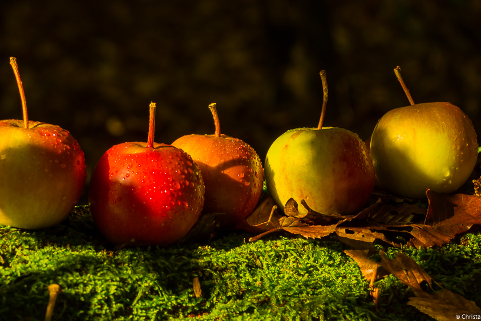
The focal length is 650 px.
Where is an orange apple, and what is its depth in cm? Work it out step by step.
Location: (226, 171)
Edge pixels: (209, 105), (249, 214)
Size in the image = sqrt((249 - 209)^2 + (214 - 105)^2) = 116 px
Actual size: about 3.6 cm
Distance from the camera = focal length * actual size / size in the image = 650 * 3.6 / 116 = 20.2 cm
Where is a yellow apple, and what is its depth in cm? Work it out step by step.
Location: (320, 168)
Edge pixels: (267, 155), (374, 180)
Size in the image = sqrt((374 - 267)^2 + (180 - 155)^2) = 110 px
Actual size: about 3.5 cm
Distance from the camera = focal length * actual size / size in the image = 650 * 3.5 / 110 = 20.7 cm
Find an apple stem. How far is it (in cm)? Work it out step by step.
Location: (21, 90)
Edge pixels: (12, 57), (28, 127)
Size in the image = sqrt((28 - 12)^2 + (127 - 57)^2) = 72 px
Actual size: about 2.1 cm
Distance from the camera = focal length * actual size / size in the image = 650 * 2.1 / 72 = 19.0 cm
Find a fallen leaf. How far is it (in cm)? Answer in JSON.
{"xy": [457, 211], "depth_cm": 20.7}
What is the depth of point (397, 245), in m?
0.190
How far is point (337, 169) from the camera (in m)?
0.206
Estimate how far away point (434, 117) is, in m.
0.217
